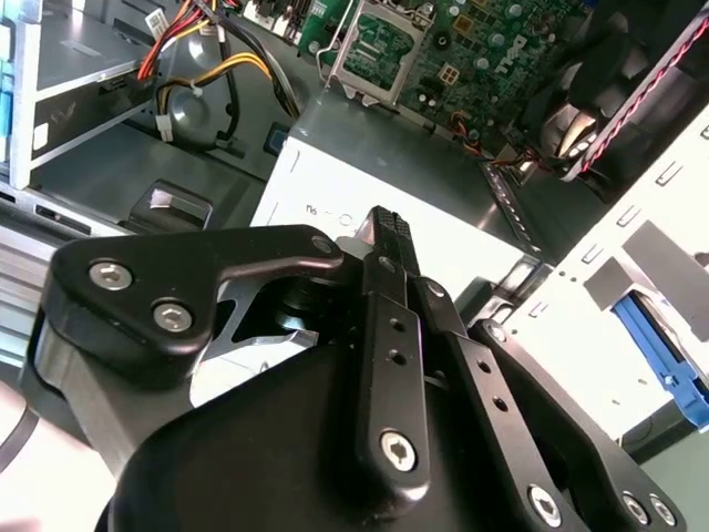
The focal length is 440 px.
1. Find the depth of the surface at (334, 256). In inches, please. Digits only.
4.5
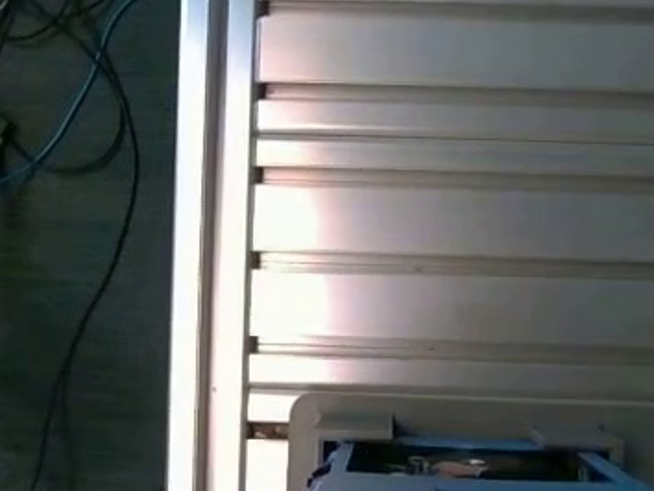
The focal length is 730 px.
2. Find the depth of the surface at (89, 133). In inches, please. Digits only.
48.7
